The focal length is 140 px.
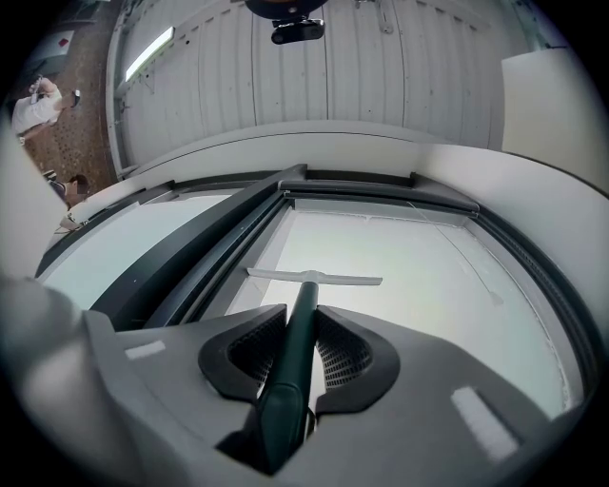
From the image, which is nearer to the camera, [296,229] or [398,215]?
[296,229]

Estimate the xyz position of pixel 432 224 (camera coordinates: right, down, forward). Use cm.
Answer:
(47.9, -6.0, 43.9)

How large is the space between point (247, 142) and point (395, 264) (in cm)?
134.3

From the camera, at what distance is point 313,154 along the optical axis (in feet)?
3.339

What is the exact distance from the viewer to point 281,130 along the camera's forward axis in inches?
39.44

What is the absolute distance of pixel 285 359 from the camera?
0.070 m

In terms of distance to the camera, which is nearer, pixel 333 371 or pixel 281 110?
pixel 333 371

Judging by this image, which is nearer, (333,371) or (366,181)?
(333,371)

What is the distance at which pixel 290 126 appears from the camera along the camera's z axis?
0.979 meters

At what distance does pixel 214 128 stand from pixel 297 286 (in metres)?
1.868

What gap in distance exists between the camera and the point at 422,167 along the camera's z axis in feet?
2.709

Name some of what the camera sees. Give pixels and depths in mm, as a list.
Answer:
- handle (293, 358): 70 mm
- blade (313, 277): 165 mm

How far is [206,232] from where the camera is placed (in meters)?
0.201

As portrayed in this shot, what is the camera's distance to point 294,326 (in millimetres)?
97

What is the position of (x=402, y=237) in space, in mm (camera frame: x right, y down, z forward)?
(283, -7, 371)

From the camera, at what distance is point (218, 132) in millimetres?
1206

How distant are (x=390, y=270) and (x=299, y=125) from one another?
1215 mm

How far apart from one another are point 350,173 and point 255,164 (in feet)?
2.606
